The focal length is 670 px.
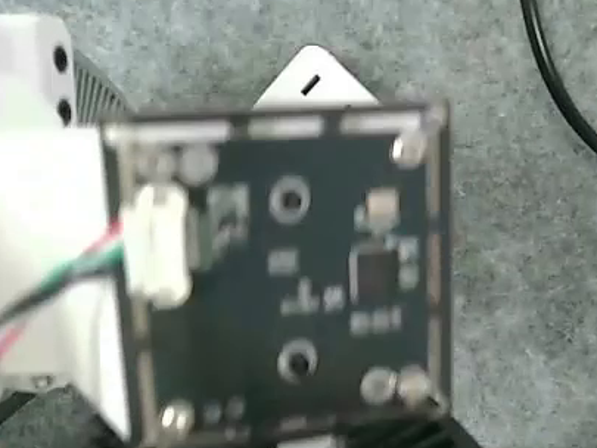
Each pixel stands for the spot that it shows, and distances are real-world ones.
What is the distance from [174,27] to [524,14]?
12.1 centimetres

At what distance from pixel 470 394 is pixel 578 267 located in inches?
2.24

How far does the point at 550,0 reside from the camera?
230mm

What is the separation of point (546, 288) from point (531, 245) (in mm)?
15

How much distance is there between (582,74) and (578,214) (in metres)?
0.048

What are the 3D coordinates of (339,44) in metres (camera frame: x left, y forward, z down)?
(-0.014, 0.234, -0.062)

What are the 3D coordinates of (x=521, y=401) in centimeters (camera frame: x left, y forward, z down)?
(-7.6, 23.0, 6.1)

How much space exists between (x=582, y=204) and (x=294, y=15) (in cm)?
11.8

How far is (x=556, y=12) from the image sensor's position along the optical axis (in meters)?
0.230

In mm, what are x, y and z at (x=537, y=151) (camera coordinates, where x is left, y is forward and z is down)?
(-82, 230, -25)

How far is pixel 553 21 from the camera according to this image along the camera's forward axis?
0.230 m

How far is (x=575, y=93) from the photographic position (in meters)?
0.229

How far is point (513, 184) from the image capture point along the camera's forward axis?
0.755 ft

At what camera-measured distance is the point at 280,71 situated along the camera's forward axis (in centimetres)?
23.3

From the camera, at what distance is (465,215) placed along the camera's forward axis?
231mm

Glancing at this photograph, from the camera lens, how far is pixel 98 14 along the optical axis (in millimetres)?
236

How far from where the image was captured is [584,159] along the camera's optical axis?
22.7 cm

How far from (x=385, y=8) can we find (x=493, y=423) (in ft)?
0.489
